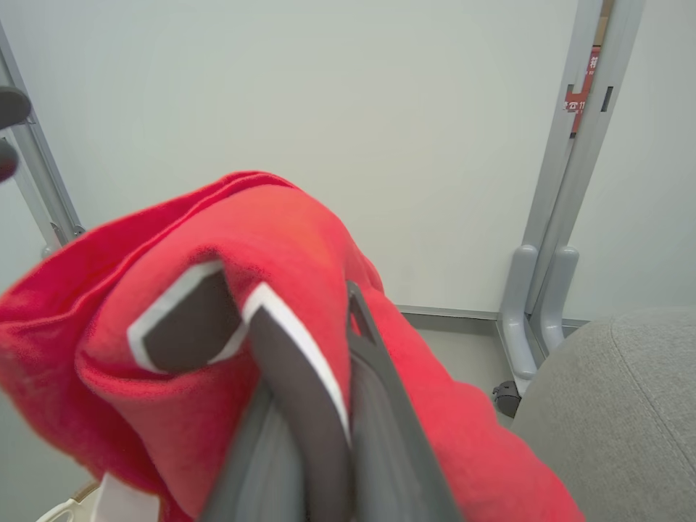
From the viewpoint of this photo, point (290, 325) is 6.7 cm away.
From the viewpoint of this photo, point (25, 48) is 58.9 cm away.
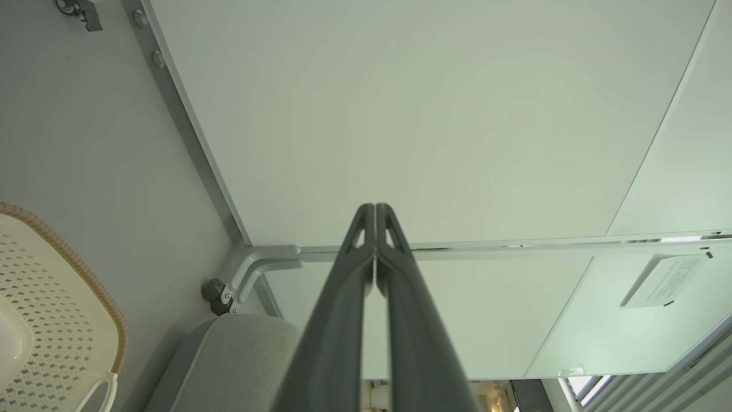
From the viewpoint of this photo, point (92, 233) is 49.6 cm away.
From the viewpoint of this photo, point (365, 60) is 59.9 cm away.
